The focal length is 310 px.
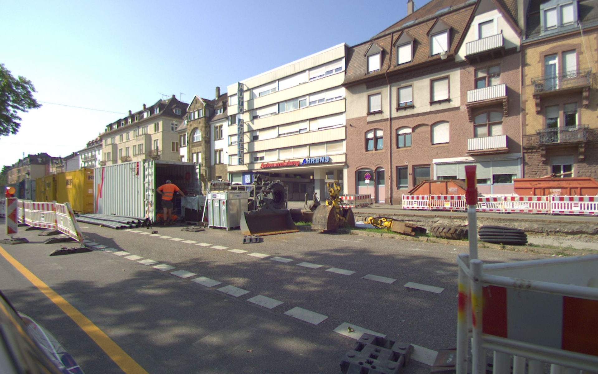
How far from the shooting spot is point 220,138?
152 ft

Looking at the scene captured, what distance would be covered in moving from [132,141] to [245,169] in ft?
125

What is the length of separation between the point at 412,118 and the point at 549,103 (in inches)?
365

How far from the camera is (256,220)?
1010 centimetres

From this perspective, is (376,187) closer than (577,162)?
No

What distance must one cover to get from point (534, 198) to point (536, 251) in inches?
569

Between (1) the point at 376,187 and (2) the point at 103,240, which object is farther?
(1) the point at 376,187

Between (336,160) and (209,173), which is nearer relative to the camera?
(209,173)

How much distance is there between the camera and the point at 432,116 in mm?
26192

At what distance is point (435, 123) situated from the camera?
26.2 metres

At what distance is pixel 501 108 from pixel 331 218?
68.4 feet

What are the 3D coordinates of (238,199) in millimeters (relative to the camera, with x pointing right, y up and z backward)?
(-1949, -476, -10816)

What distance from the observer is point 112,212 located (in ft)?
48.7

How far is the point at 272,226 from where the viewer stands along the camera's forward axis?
10.4 m

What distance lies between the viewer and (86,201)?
59.1 feet

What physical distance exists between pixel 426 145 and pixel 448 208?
7635mm

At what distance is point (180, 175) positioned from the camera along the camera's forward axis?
50.3 feet

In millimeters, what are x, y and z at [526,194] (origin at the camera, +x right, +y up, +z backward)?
(13709, -499, -18370)

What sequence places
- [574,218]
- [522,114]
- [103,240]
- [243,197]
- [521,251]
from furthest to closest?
[522,114]
[574,218]
[243,197]
[103,240]
[521,251]

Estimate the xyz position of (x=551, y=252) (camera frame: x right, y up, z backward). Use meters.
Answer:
(5.01, -1.27, -6.07)

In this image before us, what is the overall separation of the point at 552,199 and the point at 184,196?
19079mm

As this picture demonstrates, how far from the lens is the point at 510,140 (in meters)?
22.6

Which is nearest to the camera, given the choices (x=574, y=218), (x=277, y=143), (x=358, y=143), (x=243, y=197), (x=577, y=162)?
(x=243, y=197)
